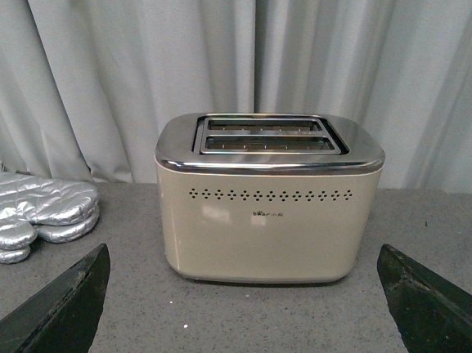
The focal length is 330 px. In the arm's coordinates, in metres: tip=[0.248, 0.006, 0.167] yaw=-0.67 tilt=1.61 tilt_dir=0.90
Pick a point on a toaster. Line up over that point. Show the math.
Toaster: at (267, 216)
Where the gripper would land: below the picture
Error right in the picture ~ 0.049 m
Error up in the picture ~ 0.214 m
Picture right, in the arm's axes = (cos(yaw), sin(yaw)) = (cos(-0.67), sin(-0.67)) = (0.784, -0.621)
Picture up, in the arm's axes = (-sin(yaw), cos(yaw)) = (0.621, 0.784)
Move = error right * picture right + error up * picture up = 0.049 * (0.784, -0.621) + 0.214 * (0.621, 0.784) = (0.171, 0.137) m
Goal = tip + move = (0.248, 0.006) + (0.171, 0.137) = (0.419, 0.143) m
Distance to move = sqrt(0.171**2 + 0.137**2) = 0.219 m
Lined up before moving (within 0.02 m)? 0.219 >= 0.02, so no
